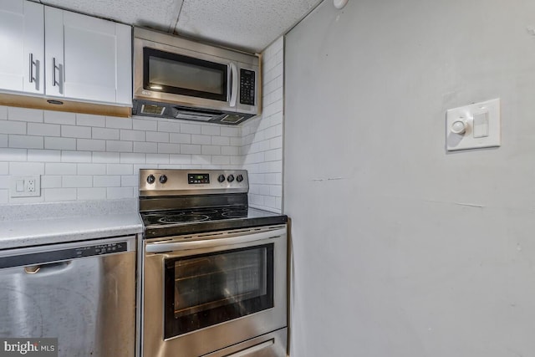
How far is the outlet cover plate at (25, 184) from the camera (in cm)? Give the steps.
Edges: (10, 186), (40, 186)
Real size ≈ 18.0 cm
Apparent size = 40 - 10 = 30 px
Focal length ≈ 270 px
Depth = focal length × real size / apparent size = 270 × 18.0 / 30 = 162.0 cm
